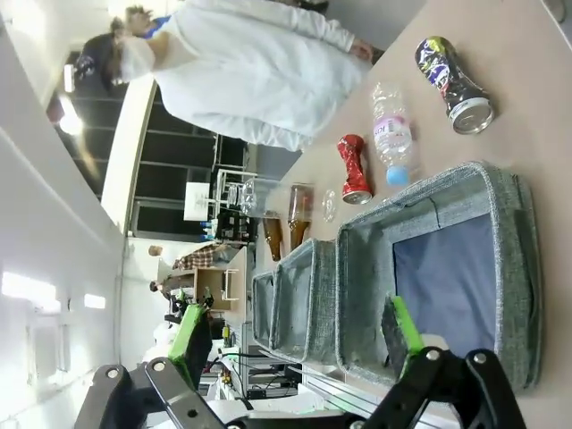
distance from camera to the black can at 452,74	312 mm
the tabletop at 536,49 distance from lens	234 mm
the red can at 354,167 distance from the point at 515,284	374 mm
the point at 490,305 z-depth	289 mm
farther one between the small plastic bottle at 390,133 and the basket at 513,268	the small plastic bottle
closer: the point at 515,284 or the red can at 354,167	the point at 515,284
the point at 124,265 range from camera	4595 mm
